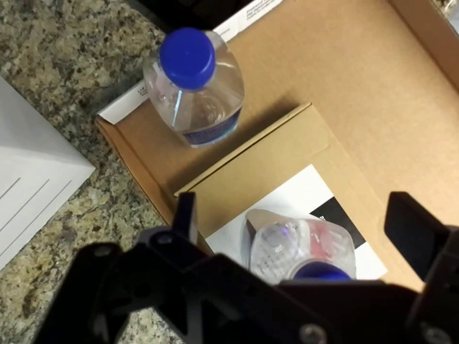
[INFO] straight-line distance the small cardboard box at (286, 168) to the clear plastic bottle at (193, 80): 0.173 metres
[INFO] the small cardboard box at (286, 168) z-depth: 0.340 metres
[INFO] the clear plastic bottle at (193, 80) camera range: 0.192 metres
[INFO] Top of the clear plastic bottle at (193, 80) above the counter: 0.185 metres
